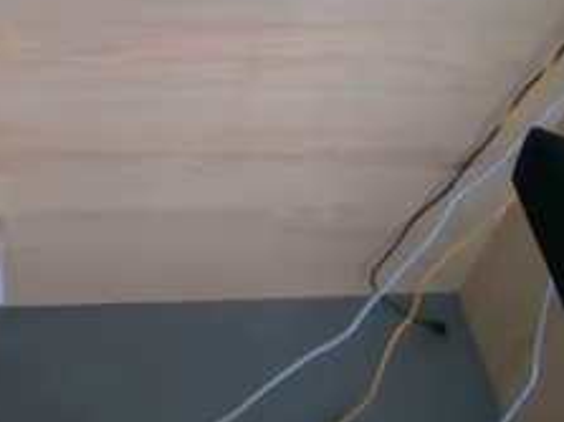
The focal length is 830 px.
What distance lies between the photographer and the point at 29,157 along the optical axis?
986mm

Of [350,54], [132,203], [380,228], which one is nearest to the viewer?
[350,54]

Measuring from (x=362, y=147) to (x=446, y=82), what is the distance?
130mm

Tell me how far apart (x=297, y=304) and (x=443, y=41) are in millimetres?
490

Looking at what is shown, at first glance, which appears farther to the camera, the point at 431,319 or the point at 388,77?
the point at 431,319

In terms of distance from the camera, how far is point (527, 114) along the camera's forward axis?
110.5 centimetres

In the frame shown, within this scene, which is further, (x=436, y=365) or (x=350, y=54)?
(x=436, y=365)

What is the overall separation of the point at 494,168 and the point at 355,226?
197mm

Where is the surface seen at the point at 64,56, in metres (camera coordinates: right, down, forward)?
(-0.233, -0.163, 0.889)

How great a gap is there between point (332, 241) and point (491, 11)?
1.327 feet

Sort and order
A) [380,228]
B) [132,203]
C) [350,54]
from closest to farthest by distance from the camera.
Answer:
[350,54], [132,203], [380,228]

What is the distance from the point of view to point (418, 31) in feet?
3.200

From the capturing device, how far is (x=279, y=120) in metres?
1.034

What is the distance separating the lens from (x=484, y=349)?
4.353 feet

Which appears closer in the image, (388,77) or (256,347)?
(388,77)

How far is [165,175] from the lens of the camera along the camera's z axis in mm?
1062

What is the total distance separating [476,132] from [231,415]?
0.498 meters

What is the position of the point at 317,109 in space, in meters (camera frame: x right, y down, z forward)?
(0.039, -0.117, 1.033)

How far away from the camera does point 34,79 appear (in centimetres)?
90.0

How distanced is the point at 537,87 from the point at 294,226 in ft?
1.157

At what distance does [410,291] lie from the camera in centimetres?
136.8

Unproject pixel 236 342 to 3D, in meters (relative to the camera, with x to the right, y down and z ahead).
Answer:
(-0.069, 0.196, 1.259)

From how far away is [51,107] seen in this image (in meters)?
0.935
